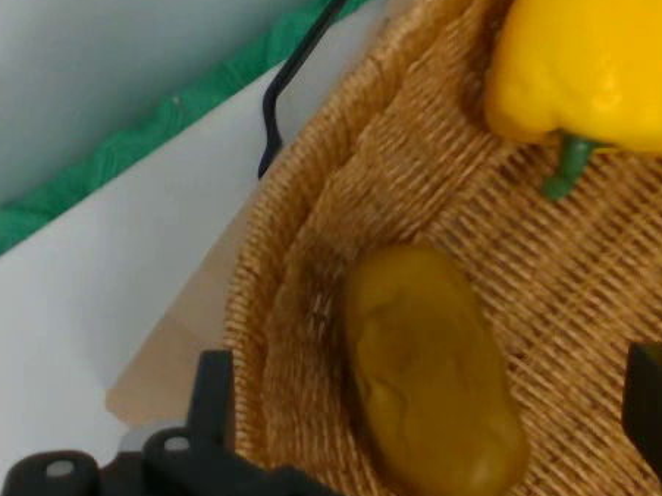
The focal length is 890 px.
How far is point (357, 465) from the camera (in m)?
0.324
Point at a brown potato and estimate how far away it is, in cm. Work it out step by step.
Position in the image: (427, 374)
Opposite edges: (354, 403), (503, 358)
Span in the image = √((503 − 354)² + (403 − 358)²) = 156 px
True span ≈ 5.0 cm
Distance from the camera = focal length × true span ÷ span in the image = 890 × 5.0 ÷ 156 = 28.5 cm
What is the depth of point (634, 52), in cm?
28.7
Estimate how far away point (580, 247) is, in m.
0.343
